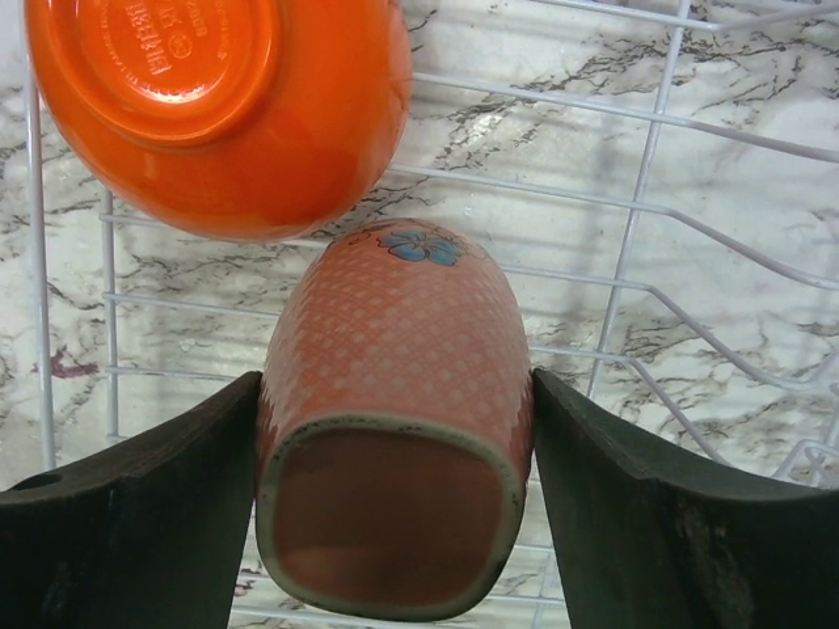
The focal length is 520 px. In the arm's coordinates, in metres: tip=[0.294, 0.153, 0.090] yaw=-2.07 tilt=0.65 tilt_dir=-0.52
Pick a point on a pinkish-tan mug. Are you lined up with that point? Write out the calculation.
Pinkish-tan mug: pixel (397, 413)
Where the gripper would land if lowered straight down: (402, 385)
Offset right in the image ≈ 0.000 m
Offset up in the image ≈ 0.013 m, after correcting for the viewing angle (in raw pixels, the point is below the landing spot)
Image right, in the arm's axes = (cos(yaw), sin(yaw)) = (cos(-2.07), sin(-2.07)) = (-0.479, -0.878)
Image up, in the arm's axes = (-sin(yaw), cos(yaw)) = (0.878, -0.479)
Move = offset right × image right + offset up × image up = 0.000 × (-0.479, -0.878) + 0.013 × (0.878, -0.479) = (0.011, -0.006) m
Target = tip + move = (0.294, 0.153) + (0.011, -0.006) = (0.305, 0.147) m
Distance to move = √(0.011² + (-0.006)²) = 0.013 m
Lined up (within 0.02 m)? 0.013 < 0.02, so yes
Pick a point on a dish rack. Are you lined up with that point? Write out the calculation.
Dish rack: pixel (564, 346)
Where the gripper would land if lowered straight down: (402, 385)
Offset right in the image ≈ 0.070 m
Offset up in the image ≈ -0.012 m, after correcting for the viewing angle (in raw pixels, the point is above the landing spot)
Image right, in the arm's axes = (cos(yaw), sin(yaw)) = (cos(-2.07), sin(-2.07)) = (-0.479, -0.878)
Image up, in the arm's axes = (-sin(yaw), cos(yaw)) = (0.878, -0.479)
Move = offset right × image right + offset up × image up = 0.070 × (-0.479, -0.878) + (-0.012) × (0.878, -0.479) = (-0.044, -0.056) m
Target = tip + move = (0.294, 0.153) + (-0.044, -0.056) = (0.250, 0.097) m
Distance to move = √((-0.044)² + (-0.056)²) = 0.071 m
Lined up (within 0.02 m)? 0.071 ≥ 0.02, so no
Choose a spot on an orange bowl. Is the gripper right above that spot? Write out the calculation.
Orange bowl: pixel (243, 121)
Where the gripper would land if lowered straight down: (402, 385)
Offset right in the image ≈ -0.037 m
Offset up in the image ≈ 0.071 m
Image right, in the arm's axes = (cos(yaw), sin(yaw)) = (cos(-2.07), sin(-2.07)) = (-0.479, -0.878)
Image up, in the arm's axes = (-sin(yaw), cos(yaw)) = (0.878, -0.479)
Move = offset right × image right + offset up × image up = -0.037 × (-0.479, -0.878) + 0.071 × (0.878, -0.479) = (0.080, -0.002) m
Target = tip + move = (0.294, 0.153) + (0.080, -0.002) = (0.374, 0.151) m
Distance to move = √(0.080² + (-0.002)²) = 0.080 m
Lined up (within 0.02 m)? 0.080 ≥ 0.02, so no
